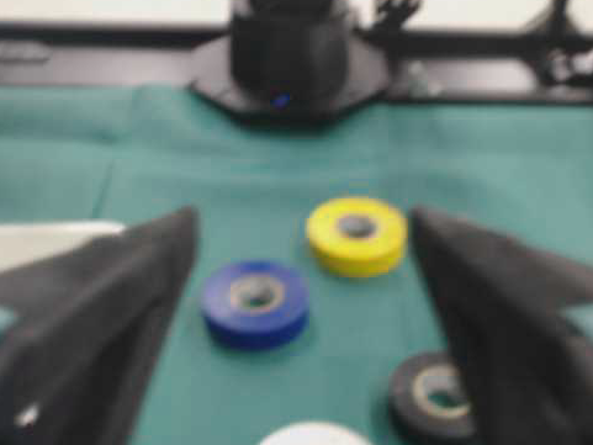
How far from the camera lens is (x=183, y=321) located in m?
0.551

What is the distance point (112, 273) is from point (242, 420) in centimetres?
36.5

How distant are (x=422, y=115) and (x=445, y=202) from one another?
15.4 cm

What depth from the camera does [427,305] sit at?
0.571 metres

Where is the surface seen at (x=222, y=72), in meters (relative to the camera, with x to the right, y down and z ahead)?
(-0.077, -0.156, 0.811)

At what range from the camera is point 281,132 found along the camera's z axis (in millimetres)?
762

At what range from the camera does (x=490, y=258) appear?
0.139 m

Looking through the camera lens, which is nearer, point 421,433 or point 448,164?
point 421,433

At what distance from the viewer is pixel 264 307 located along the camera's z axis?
0.539m

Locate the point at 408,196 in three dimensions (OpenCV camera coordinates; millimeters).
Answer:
(97, -22, 681)

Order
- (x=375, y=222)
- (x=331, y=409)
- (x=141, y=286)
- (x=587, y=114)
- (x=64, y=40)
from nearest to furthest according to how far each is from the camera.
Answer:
(x=141, y=286)
(x=331, y=409)
(x=375, y=222)
(x=587, y=114)
(x=64, y=40)

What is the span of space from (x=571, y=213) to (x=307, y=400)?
0.307m

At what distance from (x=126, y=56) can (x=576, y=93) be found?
1.650 feet

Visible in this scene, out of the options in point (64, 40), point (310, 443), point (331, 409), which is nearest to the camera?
point (310, 443)

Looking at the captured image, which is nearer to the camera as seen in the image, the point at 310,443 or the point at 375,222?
the point at 310,443

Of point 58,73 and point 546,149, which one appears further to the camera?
point 58,73

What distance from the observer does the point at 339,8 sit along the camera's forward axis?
2.564ft

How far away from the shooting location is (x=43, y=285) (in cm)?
11.4

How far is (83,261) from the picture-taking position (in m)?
0.128

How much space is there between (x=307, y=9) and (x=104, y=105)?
223 millimetres

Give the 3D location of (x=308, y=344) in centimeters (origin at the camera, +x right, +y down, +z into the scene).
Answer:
(0.8, 8.3, 53.7)

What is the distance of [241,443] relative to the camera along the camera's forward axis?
470mm
